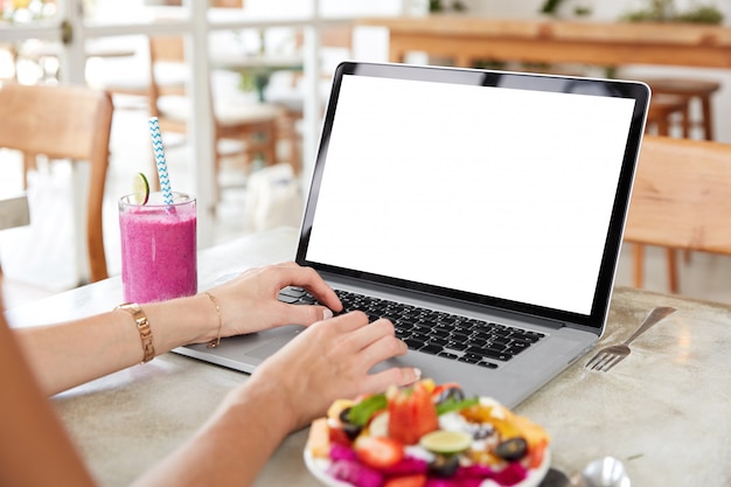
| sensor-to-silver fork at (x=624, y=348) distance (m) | 1.32 |
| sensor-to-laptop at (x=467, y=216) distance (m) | 1.42 |
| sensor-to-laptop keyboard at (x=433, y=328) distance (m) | 1.32 |
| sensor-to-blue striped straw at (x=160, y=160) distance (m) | 1.38 |
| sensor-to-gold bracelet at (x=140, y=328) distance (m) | 1.24 |
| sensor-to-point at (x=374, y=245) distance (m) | 1.47 |
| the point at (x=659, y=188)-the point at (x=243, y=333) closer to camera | point at (x=243, y=333) |
